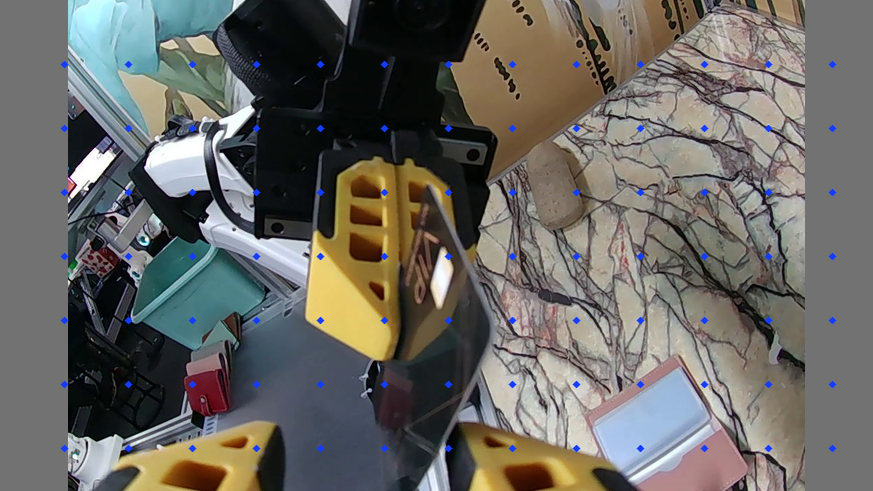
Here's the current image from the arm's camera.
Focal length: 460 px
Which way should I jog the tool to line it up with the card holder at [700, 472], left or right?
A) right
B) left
A) right
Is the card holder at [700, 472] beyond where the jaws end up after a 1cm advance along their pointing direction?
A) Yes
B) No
A) Yes
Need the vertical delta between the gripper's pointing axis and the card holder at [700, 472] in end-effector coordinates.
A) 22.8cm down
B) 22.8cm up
A) 22.8cm down
